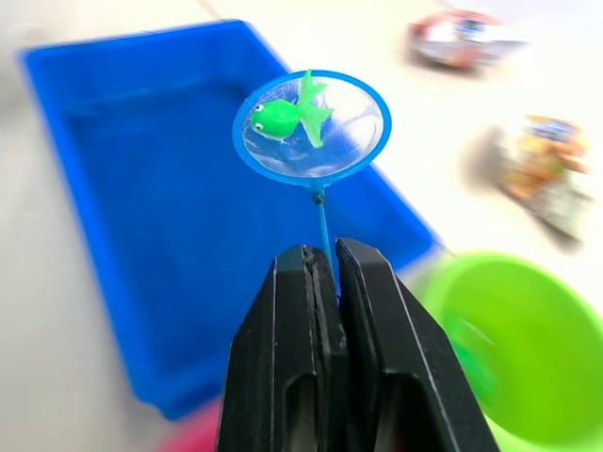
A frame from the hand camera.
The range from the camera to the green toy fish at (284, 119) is 0.175 meters.
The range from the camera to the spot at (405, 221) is 0.252 meters.
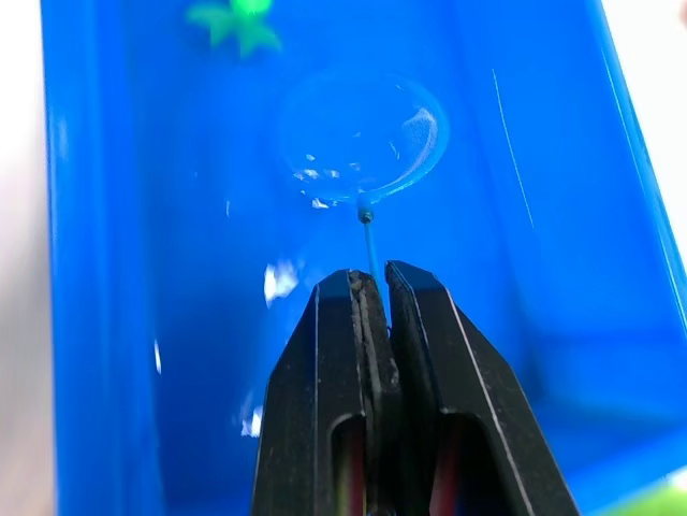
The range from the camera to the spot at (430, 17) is 0.196 meters.
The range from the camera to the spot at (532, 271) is 0.176 meters.
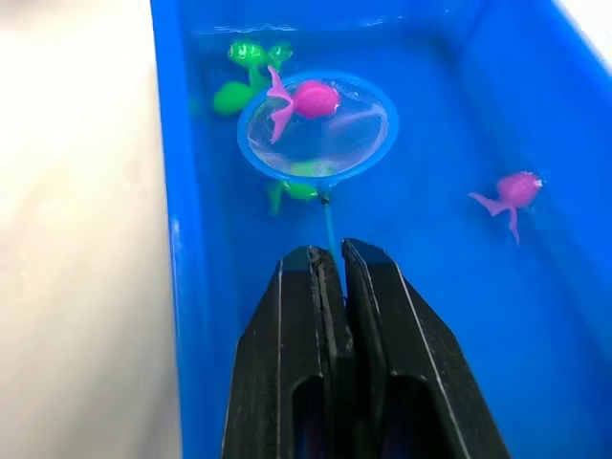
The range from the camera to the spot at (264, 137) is 0.170 meters.
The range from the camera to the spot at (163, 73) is 0.156 meters.
